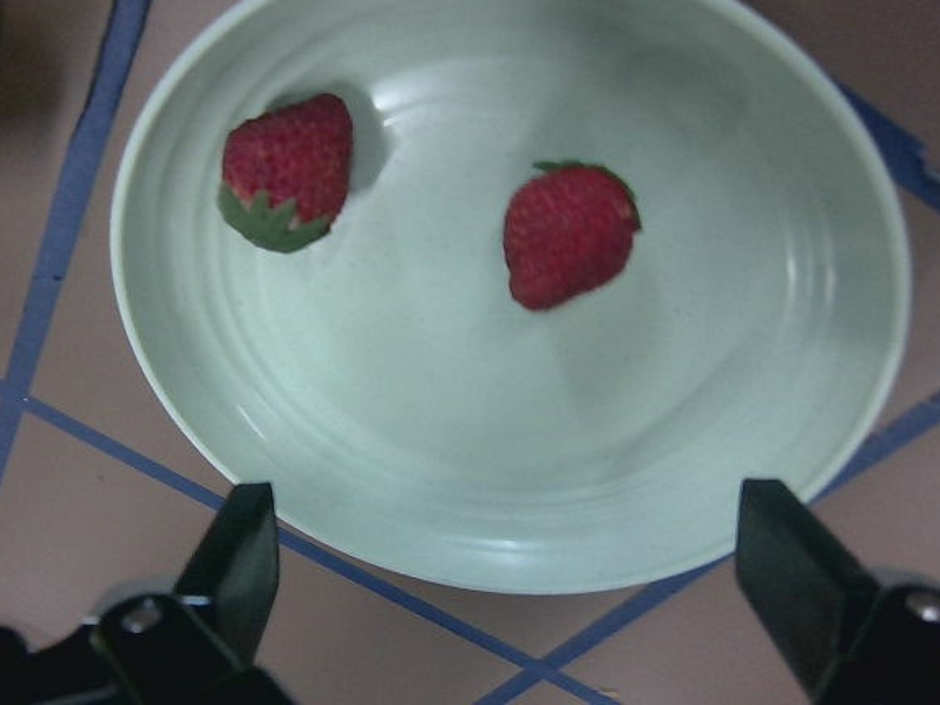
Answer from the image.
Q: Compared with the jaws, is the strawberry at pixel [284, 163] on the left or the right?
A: I'd say left.
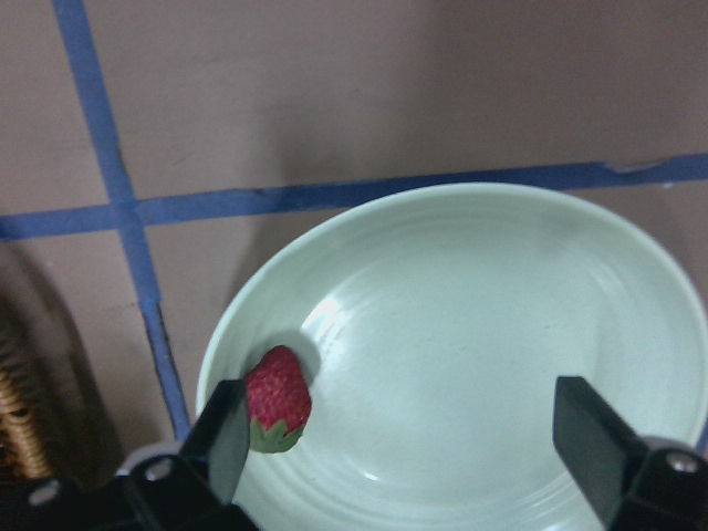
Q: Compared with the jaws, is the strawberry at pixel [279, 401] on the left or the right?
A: I'd say left.
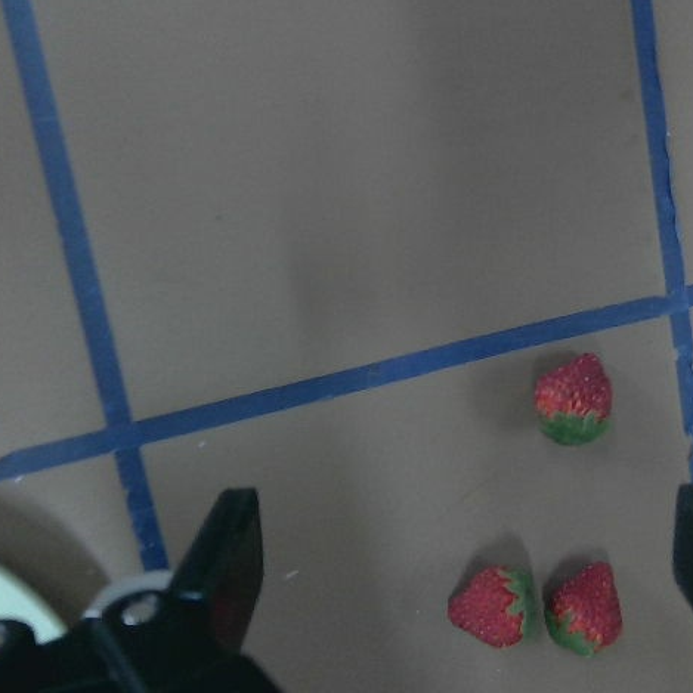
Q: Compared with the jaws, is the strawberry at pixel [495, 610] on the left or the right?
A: I'd say right.
